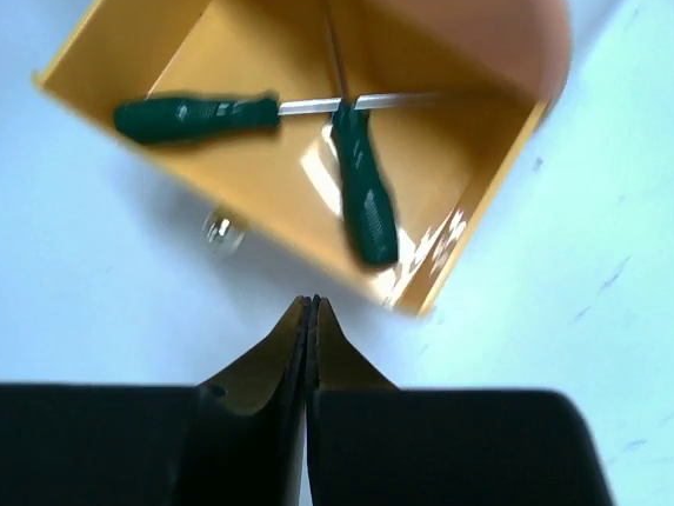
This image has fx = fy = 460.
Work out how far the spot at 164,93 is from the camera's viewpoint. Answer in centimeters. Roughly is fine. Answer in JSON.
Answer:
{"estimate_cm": 29}
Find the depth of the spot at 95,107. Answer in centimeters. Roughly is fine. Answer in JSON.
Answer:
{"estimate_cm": 26}
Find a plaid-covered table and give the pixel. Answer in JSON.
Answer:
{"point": null}
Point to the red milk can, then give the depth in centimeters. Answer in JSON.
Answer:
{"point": null, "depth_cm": null}
